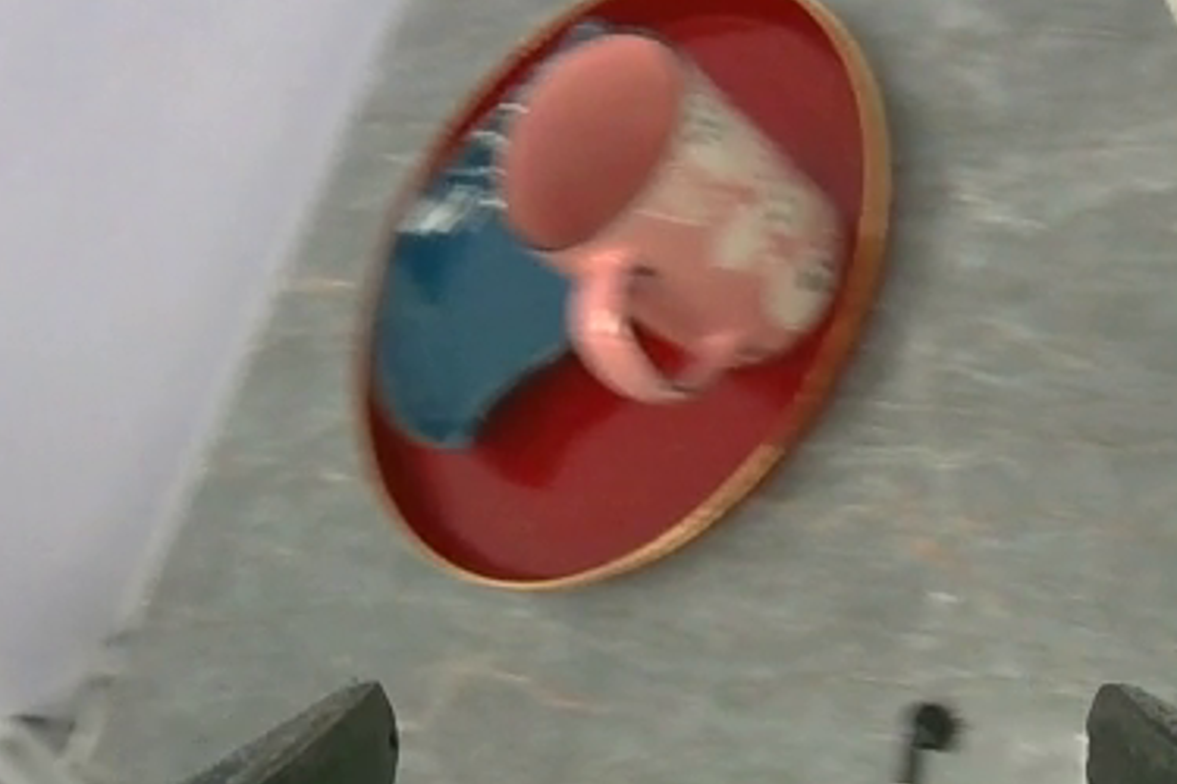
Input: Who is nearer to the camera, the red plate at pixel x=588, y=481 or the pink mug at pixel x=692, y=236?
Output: The pink mug.
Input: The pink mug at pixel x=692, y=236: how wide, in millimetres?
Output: Around 132 mm.
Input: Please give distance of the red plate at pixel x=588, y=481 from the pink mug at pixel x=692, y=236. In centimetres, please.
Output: Around 15.3 cm.
